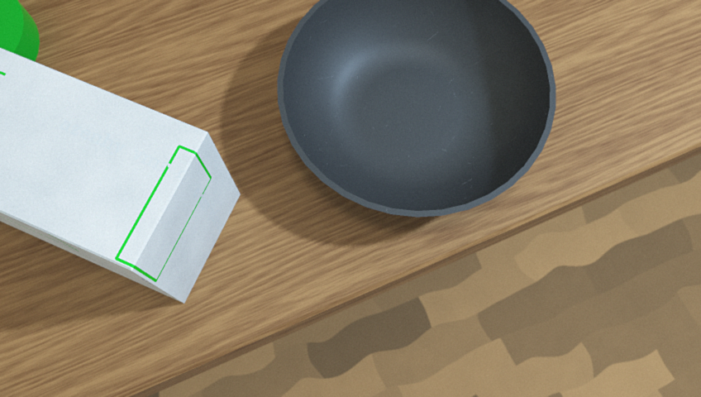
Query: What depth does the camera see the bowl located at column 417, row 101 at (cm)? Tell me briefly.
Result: 35.0 cm.
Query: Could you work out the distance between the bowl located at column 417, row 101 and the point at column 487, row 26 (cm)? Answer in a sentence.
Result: It comes to 5.6 cm.
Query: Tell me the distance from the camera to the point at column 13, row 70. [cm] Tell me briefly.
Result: 26.8 cm, roughly.
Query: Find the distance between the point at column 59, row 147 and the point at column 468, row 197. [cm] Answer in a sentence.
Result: I get 18.6 cm.
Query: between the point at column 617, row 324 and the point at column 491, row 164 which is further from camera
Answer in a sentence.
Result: The point at column 617, row 324 is deeper.
